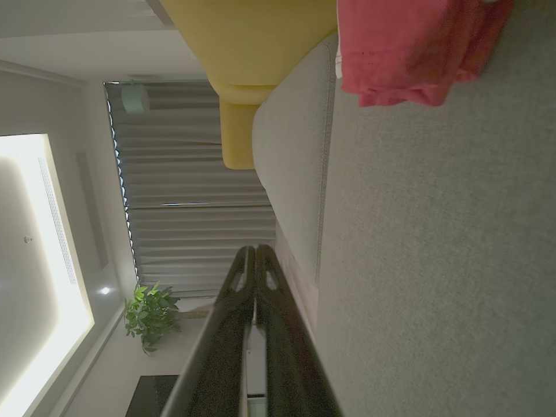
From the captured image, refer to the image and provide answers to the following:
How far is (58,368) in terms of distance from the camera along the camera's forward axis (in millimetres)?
2602

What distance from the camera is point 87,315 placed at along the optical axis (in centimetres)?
320.1

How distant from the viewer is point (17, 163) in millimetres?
2271

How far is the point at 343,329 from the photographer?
31.6cm

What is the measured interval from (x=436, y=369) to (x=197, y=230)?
12.821 ft

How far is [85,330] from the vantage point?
3.153m

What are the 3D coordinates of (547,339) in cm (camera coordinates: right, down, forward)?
(11.1, 5.4, 11.8)

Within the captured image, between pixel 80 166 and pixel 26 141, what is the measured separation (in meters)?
0.814

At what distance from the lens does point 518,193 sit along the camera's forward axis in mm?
133

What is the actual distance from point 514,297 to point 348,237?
0.591 ft

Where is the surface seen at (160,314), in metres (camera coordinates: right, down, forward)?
(-1.445, 1.305, 3.304)

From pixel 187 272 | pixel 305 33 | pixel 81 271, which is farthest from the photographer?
pixel 187 272

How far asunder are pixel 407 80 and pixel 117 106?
395.5cm

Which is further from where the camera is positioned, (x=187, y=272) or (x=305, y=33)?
(x=187, y=272)

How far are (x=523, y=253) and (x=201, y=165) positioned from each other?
12.256ft

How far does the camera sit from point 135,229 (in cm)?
376.7

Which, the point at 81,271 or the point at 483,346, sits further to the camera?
the point at 81,271

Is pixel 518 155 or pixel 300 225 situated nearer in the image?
pixel 518 155

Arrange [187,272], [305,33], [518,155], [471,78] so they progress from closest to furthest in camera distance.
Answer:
[518,155]
[471,78]
[305,33]
[187,272]

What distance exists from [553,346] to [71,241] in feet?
12.018

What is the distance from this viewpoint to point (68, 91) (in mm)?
2943

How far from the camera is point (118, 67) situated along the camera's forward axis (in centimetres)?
246.4

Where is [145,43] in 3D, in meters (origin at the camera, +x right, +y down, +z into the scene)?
(-0.835, -1.036, 1.792)
